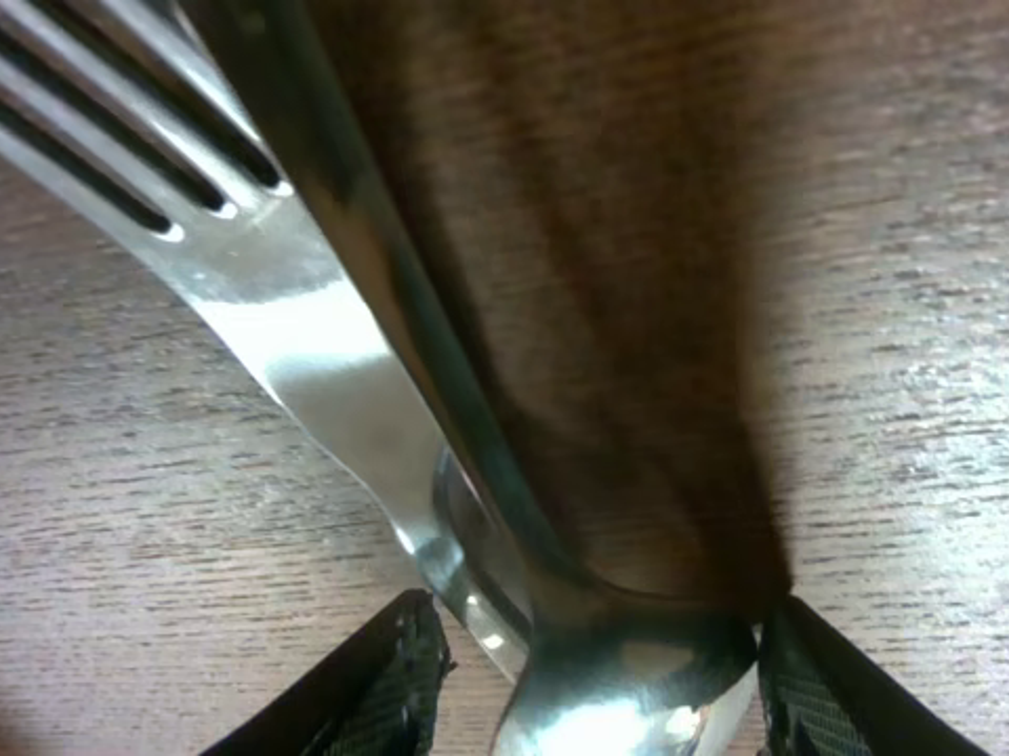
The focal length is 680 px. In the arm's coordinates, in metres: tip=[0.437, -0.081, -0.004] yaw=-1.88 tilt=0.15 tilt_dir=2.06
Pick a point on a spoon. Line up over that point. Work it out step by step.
Spoon: pixel (635, 685)
Going straight down, the gripper lands at: (593, 625)
Offset right in the picture ≈ 0.006 m
Offset up in the picture ≈ 0.000 m
Picture right, in the arm's axes = (cos(yaw), sin(yaw)) = (cos(-1.88), sin(-1.88)) = (-0.304, -0.953)
Picture up, in the arm's axes = (-sin(yaw), cos(yaw)) = (0.953, -0.304)
Move = offset right × picture right + offset up × picture up = 0.006 × (-0.304, -0.953) + 0.000 × (0.953, -0.304) = (-0.002, -0.006) m
New position = tip + move = (0.437, -0.081) + (-0.002, -0.006) = (0.435, -0.087) m
Distance to move = √((-0.002)² + (-0.006)²) = 0.006 m
Already lined up (within 0.02 m)? 0.006 < 0.02, so yes
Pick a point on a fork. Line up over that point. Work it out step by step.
Fork: pixel (177, 185)
Going straight down, the gripper lands at: (593, 625)
Offset right in the picture ≈ -0.043 m
Offset up in the picture ≈ 0.060 m
Picture right, in the arm's axes = (cos(yaw), sin(yaw)) = (cos(-1.88), sin(-1.88)) = (-0.304, -0.953)
Picture up, in the arm's axes = (-sin(yaw), cos(yaw)) = (0.953, -0.304)
Move = offset right × picture right + offset up × picture up = -0.043 × (-0.304, -0.953) + 0.060 × (0.953, -0.304) = (0.070, 0.023) m
New position = tip + move = (0.437, -0.081) + (0.070, 0.023) = (0.507, -0.058) m
Distance to move = √(0.070² + 0.023²) = 0.074 m
Already lined up (within 0.02 m)? 0.074 ≥ 0.02, so no
